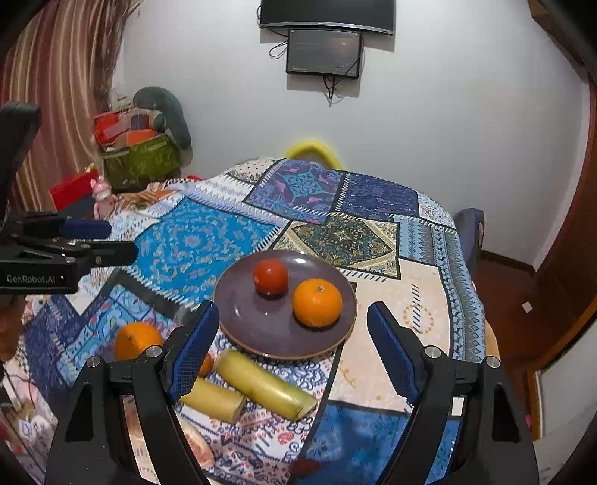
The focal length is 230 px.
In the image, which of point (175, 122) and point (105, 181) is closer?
point (105, 181)

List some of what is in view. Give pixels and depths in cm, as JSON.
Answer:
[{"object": "screen", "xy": [324, 52], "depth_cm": 86.4}, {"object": "red tomato", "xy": [271, 277], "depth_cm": 30.1}, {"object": "brown plate", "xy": [261, 328], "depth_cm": 27.6}, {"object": "orange", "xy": [317, 303], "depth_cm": 26.5}]

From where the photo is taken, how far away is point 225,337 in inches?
10.59

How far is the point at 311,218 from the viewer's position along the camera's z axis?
1.703 feet

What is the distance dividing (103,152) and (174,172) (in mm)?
616

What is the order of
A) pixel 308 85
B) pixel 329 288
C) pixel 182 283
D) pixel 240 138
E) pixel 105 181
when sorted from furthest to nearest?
pixel 240 138, pixel 308 85, pixel 105 181, pixel 182 283, pixel 329 288

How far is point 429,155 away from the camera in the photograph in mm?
1095

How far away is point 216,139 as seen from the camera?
139.7cm

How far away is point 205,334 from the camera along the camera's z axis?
9.0 centimetres

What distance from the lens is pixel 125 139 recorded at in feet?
3.407

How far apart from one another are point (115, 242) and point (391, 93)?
1.349 meters

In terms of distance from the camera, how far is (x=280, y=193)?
1.846 ft

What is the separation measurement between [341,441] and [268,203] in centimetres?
48.7

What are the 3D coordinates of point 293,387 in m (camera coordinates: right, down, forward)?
(0.002, 0.141, 0.203)

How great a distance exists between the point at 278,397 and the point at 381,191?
21.29 inches

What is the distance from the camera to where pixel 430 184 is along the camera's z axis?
119.2 centimetres

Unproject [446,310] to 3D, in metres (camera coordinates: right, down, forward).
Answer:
(0.251, 0.102, 0.301)

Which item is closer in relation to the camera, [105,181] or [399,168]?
[105,181]
